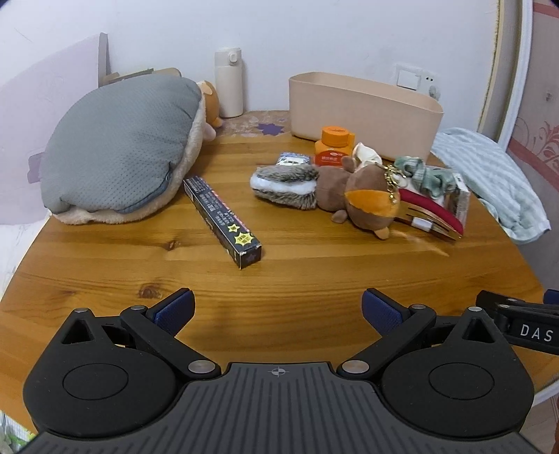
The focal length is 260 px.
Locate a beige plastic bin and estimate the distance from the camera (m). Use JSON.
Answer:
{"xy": [363, 112], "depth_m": 0.395}

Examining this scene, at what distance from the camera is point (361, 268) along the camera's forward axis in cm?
24.8

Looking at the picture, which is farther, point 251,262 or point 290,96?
point 290,96

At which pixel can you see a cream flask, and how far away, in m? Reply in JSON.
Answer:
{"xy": [229, 82], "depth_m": 0.525}

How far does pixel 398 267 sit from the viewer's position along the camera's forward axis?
0.246 metres

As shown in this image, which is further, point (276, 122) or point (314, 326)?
point (276, 122)

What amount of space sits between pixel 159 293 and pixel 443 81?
88.8 centimetres

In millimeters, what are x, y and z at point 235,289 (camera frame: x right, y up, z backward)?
(-39, -54, -227)

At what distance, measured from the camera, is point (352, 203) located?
0.274m

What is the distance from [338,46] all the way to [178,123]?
1.636 feet

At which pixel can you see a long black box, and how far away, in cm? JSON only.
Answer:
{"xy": [222, 217], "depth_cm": 26.9}

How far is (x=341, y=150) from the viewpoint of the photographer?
33.4cm

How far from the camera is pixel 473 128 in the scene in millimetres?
695

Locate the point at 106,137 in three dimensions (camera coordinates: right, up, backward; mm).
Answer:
(-206, 111, -250)

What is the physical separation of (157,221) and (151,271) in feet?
0.270

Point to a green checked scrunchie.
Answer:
(423, 176)

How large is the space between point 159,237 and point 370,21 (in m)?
0.698

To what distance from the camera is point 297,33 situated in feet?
1.666

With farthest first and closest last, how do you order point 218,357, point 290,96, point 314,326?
1. point 290,96
2. point 314,326
3. point 218,357

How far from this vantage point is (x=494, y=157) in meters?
0.423

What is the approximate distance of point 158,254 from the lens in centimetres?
25.7

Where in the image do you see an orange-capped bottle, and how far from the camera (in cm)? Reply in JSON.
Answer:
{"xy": [334, 145], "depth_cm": 33.3}

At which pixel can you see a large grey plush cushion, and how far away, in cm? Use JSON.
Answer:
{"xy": [119, 150], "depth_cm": 25.8}
